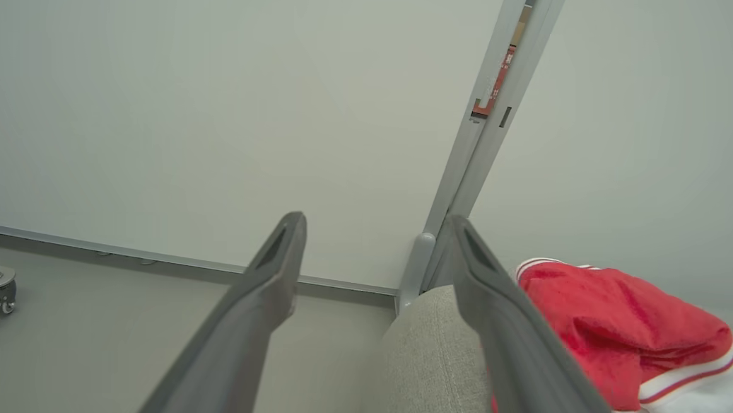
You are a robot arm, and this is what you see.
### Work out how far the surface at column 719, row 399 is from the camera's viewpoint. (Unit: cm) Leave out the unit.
23.2

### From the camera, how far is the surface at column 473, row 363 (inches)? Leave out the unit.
12.9

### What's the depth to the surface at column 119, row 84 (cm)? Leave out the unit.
52.6

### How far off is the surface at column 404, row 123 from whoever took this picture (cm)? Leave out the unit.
57.2

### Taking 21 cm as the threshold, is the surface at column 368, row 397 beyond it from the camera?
Yes

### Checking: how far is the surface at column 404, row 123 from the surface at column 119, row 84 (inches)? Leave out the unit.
18.0

